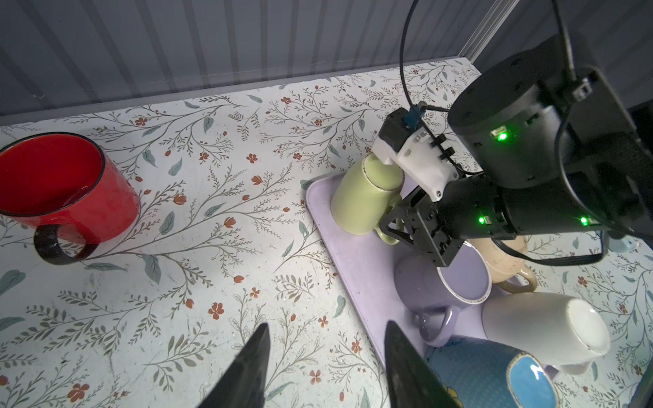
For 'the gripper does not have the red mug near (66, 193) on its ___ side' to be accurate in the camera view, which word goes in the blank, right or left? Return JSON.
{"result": "right"}
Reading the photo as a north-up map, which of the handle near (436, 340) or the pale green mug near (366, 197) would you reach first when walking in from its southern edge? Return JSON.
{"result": "the handle"}
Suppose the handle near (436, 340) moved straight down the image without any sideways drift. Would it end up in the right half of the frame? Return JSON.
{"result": "yes"}
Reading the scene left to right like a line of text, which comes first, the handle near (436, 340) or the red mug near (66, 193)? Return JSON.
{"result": "the red mug"}
